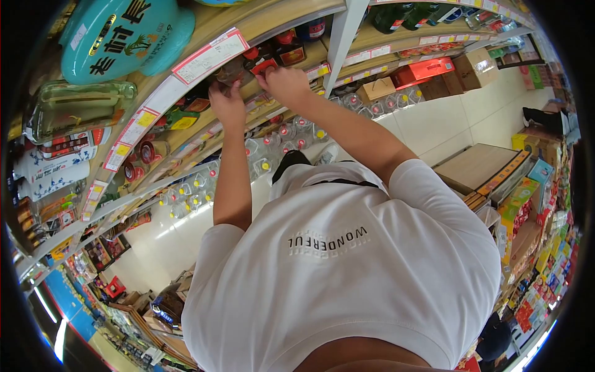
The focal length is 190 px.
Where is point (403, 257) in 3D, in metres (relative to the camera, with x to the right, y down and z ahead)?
(0.115, 0.075, 0.171)

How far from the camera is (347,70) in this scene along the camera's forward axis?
649 mm

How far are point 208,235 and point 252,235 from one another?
0.136 metres

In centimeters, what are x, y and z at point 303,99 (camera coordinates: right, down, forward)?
(1.4, -18.0, 36.3)

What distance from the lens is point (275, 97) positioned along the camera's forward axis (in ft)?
1.243

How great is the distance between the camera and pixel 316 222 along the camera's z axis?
10.61 inches

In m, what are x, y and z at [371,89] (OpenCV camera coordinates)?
(0.441, -0.569, 0.947)

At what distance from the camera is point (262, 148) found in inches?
53.93

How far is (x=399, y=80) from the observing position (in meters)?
0.894

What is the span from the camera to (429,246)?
16.6 centimetres

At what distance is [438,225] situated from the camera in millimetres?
181

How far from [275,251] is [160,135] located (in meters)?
0.540

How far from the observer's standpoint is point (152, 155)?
1.388 ft

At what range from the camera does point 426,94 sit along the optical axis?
113.3 cm
